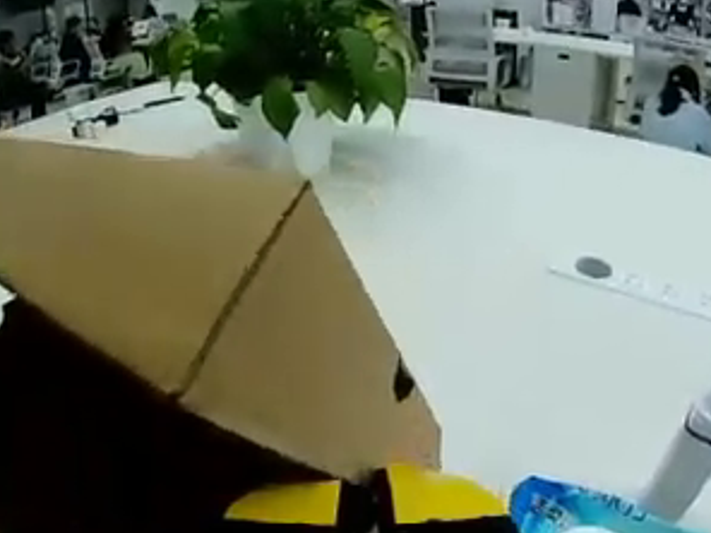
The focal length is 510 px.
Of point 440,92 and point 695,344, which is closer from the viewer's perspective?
point 695,344

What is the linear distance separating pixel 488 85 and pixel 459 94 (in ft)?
1.263

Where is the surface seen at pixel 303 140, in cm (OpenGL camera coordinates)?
(-7.4, 18.1, -70.9)

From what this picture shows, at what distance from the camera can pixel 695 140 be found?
2018 millimetres

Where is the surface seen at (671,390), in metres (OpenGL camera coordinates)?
(0.238, -0.096, -0.321)

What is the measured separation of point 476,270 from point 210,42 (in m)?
0.452

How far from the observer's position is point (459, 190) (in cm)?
66.1

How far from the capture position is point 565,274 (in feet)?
1.543

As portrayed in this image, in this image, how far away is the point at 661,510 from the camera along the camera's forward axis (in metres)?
0.215

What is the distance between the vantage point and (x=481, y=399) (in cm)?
33.8

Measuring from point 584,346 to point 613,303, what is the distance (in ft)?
0.256

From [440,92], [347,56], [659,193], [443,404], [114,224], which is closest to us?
[114,224]

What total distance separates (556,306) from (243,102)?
1.561 feet

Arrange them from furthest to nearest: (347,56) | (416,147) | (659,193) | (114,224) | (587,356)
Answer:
(416,147) → (659,193) → (347,56) → (587,356) → (114,224)

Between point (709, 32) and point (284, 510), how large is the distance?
6767mm

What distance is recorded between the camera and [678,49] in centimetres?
206.6

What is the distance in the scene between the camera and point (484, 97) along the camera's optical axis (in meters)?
3.296

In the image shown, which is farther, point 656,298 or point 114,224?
point 656,298

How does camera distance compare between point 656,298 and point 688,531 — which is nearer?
point 688,531

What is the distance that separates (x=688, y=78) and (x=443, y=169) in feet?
7.204

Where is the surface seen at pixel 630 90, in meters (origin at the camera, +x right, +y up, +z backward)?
(1.651, 1.048, -2.586)

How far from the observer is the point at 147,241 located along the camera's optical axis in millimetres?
80

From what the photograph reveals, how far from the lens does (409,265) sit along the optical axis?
499 mm
